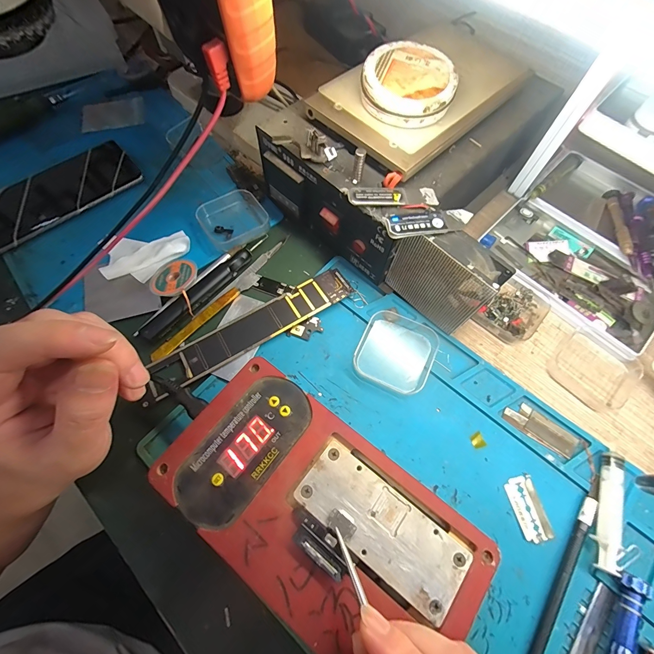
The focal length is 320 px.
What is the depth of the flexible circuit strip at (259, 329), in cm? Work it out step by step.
Opposite edges: (148, 385), (345, 279)
Real size ≈ 20.3 cm
Size in pixels = √((345 − 148)² + (385 − 279)²) = 224 px
Distance from the camera = focal length × real size / size in pixels = 320 × 20.3 / 224 = 29.0 cm
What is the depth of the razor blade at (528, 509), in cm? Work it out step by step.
Opposite edges: (514, 476), (542, 543)
Real size ≈ 5.4 cm
Size in pixels = √((542 − 514)² + (543 − 476)²) = 73 px
Distance from the camera = focal length × real size / size in pixels = 320 × 5.4 / 73 = 23.7 cm
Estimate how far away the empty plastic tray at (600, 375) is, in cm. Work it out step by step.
Opposite edges: (557, 346), (630, 394)
Real size ≈ 7.8 cm
Size in pixels = √((630 − 557)² + (394 − 346)²) = 87 px
Distance from the camera = focal length × real size / size in pixels = 320 × 7.8 / 87 = 28.7 cm
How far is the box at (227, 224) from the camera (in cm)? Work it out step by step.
Opposite edges: (205, 233), (262, 205)
Real size ≈ 6.6 cm
Size in pixels = √((262 − 205)² + (233 − 205)²) = 64 px
Distance from the camera = focal length × real size / size in pixels = 320 × 6.6 / 64 = 33.0 cm
